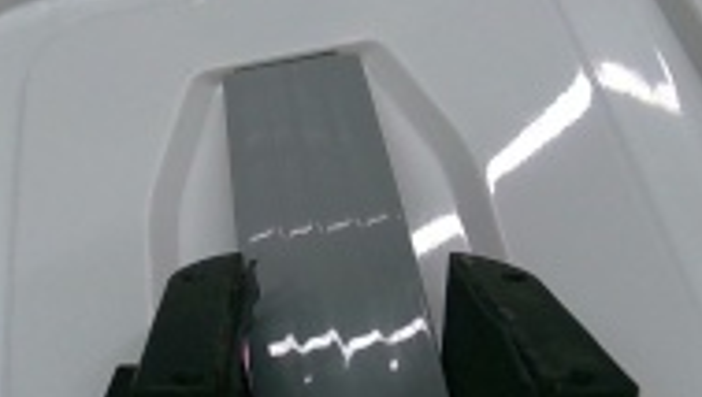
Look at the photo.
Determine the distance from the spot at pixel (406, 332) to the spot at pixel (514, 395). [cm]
~4 cm.
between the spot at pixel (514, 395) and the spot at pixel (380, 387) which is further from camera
The spot at pixel (380, 387).
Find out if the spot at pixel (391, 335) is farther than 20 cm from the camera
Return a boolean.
False
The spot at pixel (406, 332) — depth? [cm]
~12 cm.
